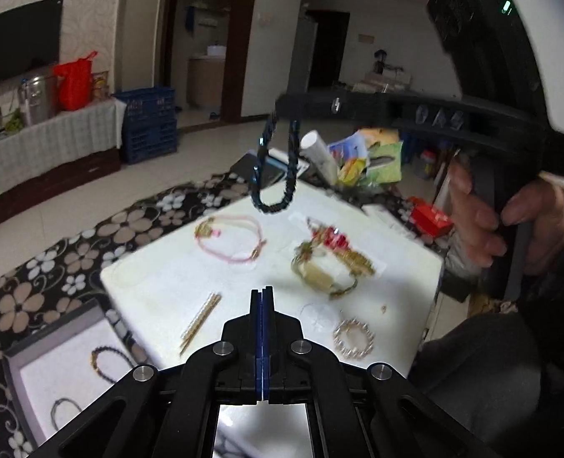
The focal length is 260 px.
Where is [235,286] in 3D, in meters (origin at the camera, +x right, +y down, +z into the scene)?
(-0.044, 0.055, 0.235)

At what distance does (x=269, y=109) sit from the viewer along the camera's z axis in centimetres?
290.0

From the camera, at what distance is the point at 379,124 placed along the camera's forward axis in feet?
0.308

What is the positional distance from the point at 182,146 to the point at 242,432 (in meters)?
2.109

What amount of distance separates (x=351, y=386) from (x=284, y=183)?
1.233 ft

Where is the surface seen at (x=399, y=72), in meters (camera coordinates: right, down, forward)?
(1.864, -2.405, 3.130)

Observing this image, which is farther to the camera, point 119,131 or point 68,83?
point 119,131

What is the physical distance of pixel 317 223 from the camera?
0.342 m

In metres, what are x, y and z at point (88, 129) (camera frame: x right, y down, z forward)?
(-1.115, -0.598, 1.106)

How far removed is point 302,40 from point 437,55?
2.030m

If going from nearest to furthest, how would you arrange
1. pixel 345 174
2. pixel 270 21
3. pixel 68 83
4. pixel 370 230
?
pixel 370 230, pixel 345 174, pixel 68 83, pixel 270 21

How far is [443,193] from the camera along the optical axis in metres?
1.264

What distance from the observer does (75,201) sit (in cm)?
110.9

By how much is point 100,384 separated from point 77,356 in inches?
1.98

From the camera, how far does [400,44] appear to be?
9.478ft

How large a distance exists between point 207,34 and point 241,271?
12.241 feet

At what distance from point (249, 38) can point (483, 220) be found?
2.767 m

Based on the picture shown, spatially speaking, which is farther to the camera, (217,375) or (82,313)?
(82,313)

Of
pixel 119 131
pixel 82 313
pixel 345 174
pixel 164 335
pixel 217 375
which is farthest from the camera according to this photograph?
pixel 119 131

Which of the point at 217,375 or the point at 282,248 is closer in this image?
the point at 217,375

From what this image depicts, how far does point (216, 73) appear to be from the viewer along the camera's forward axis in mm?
2549

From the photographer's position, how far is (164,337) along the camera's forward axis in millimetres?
178

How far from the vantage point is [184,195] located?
0.524 m
